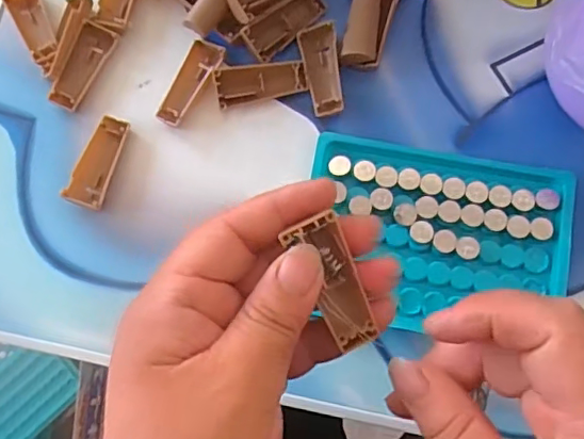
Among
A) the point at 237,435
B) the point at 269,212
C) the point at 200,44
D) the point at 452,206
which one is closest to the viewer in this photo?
the point at 237,435

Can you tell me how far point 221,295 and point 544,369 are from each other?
0.10 metres

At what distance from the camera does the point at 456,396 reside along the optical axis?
192 mm

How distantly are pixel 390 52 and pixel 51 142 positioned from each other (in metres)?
0.19

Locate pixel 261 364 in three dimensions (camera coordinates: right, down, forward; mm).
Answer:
(-9, 45, 185)

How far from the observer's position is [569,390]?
0.16m

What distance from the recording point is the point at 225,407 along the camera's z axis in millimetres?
175

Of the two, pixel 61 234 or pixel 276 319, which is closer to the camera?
pixel 276 319

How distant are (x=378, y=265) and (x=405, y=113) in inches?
5.16

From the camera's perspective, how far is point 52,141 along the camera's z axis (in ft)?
1.05

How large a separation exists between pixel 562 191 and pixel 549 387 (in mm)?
160

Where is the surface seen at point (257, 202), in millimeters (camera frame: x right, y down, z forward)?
(-12, -6, 208)

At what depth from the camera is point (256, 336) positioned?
0.19 m

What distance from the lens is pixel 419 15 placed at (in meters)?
0.33

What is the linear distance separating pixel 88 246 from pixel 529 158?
0.23 m

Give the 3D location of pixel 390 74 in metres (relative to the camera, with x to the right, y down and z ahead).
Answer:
(0.054, -0.080, 0.326)

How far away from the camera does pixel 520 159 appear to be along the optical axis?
31.3 centimetres

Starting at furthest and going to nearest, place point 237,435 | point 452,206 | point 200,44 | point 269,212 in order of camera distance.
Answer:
point 200,44 > point 452,206 > point 269,212 > point 237,435

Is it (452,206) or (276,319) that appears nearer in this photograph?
(276,319)

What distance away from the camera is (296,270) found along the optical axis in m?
0.20

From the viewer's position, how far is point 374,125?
1.046 ft

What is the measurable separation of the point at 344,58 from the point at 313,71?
0.02 metres

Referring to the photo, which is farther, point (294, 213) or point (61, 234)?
point (61, 234)
